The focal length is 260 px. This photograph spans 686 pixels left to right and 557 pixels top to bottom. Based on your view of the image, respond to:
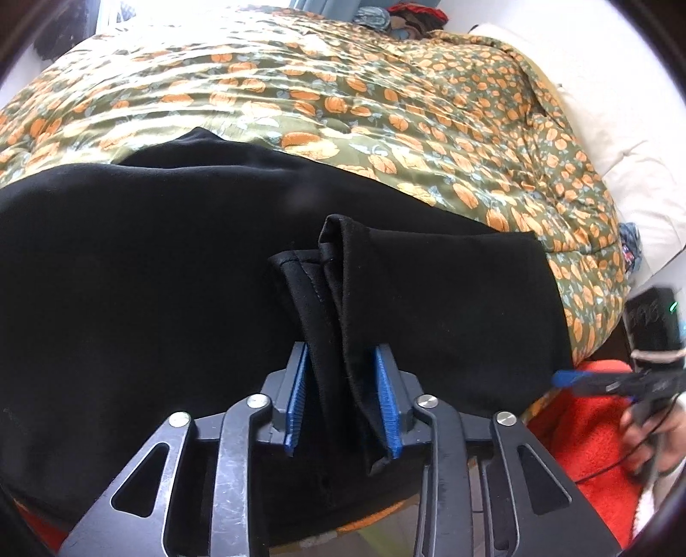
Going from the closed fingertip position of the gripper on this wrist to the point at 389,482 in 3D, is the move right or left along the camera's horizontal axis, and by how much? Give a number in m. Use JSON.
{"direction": "right", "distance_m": 0.026}

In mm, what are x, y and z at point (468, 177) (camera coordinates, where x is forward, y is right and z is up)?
(330, 188, 154)

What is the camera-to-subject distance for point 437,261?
0.548 feet

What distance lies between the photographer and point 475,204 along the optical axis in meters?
0.27

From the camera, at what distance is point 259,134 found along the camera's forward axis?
0.20 m

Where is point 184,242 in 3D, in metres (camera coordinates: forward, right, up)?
(0.111, -0.075, 0.020)

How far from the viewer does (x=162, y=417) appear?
0.09 m

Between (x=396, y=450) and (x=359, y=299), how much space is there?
0.235 ft

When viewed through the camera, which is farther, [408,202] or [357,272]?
[408,202]

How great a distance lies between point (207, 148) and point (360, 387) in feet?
0.57

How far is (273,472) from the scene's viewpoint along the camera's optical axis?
0.299 feet

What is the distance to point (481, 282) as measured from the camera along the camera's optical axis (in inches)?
7.25

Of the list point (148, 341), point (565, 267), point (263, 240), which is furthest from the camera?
point (565, 267)

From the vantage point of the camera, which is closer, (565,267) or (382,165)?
(382,165)

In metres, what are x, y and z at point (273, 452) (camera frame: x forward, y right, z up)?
(0.064, -0.019, -0.049)

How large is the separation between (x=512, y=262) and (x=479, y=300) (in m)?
0.07

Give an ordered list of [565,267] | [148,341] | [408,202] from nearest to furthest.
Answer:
[148,341] → [408,202] → [565,267]

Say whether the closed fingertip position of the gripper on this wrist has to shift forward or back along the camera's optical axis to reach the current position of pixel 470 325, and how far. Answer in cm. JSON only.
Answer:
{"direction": "forward", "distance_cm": 3.7}

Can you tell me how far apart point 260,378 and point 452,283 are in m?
0.14

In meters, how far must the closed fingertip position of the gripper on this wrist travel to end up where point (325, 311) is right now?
0.02

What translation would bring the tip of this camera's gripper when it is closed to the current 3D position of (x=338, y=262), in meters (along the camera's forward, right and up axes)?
(0.001, 0.000, 0.045)

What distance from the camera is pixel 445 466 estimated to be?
0.05m

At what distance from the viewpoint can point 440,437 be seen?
0.201 ft

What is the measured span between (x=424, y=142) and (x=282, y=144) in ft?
0.79

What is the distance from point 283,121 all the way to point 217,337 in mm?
226

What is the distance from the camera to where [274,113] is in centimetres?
24.1

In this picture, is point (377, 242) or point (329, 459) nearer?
point (329, 459)
